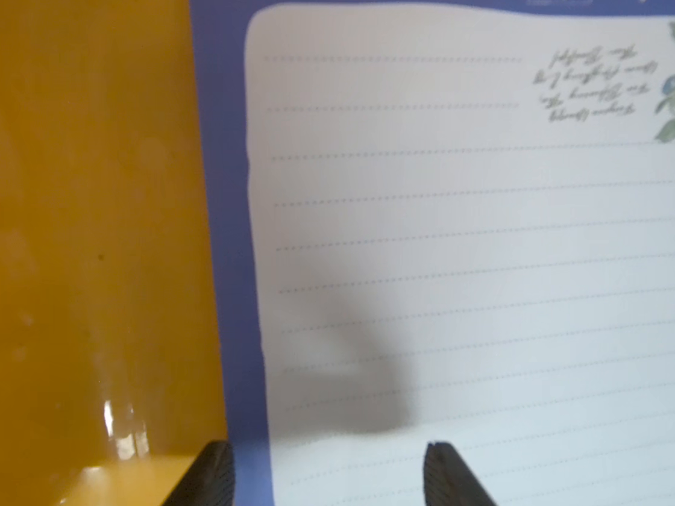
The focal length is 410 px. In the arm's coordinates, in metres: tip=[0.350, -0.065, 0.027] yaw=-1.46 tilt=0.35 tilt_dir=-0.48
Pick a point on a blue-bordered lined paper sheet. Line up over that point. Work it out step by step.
Blue-bordered lined paper sheet: pixel (538, 145)
Where the gripper would land: (319, 435)
Error right in the picture ~ 0.050 m
Error up in the picture ~ 0.068 m
Picture right, in the arm's axes = (cos(yaw), sin(yaw)) = (cos(-1.46), sin(-1.46)) = (0.111, -0.994)
Picture up, in the arm's axes = (-sin(yaw), cos(yaw)) = (0.994, 0.111)
Move = error right * picture right + error up * picture up = 0.050 * (0.111, -0.994) + 0.068 * (0.994, 0.111) = (0.073, -0.042) m
Goal = tip + move = (0.350, -0.065) + (0.073, -0.042) = (0.423, -0.107) m
Distance to move = sqrt(0.073**2 + (-0.042)**2) = 0.084 m
Lined up before moving (within 0.02 m)? 0.084 >= 0.02, so no
